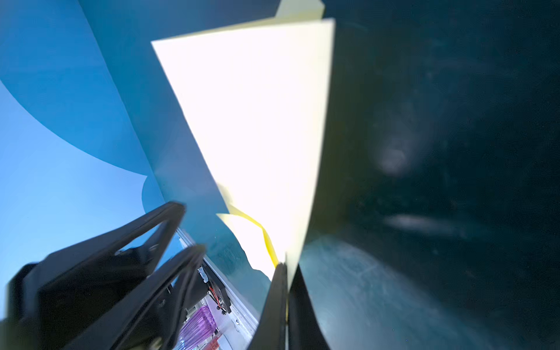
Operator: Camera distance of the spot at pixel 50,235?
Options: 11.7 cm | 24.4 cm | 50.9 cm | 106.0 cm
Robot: 50.9 cm
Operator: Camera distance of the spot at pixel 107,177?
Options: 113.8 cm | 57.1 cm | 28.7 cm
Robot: 57.1 cm
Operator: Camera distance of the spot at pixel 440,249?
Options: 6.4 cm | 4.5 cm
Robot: 6.4 cm
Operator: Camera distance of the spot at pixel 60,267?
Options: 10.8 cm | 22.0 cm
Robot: 10.8 cm
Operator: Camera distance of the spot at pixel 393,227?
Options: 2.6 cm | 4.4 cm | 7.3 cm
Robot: 7.3 cm
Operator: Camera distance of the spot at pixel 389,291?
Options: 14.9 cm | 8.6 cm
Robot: 8.6 cm
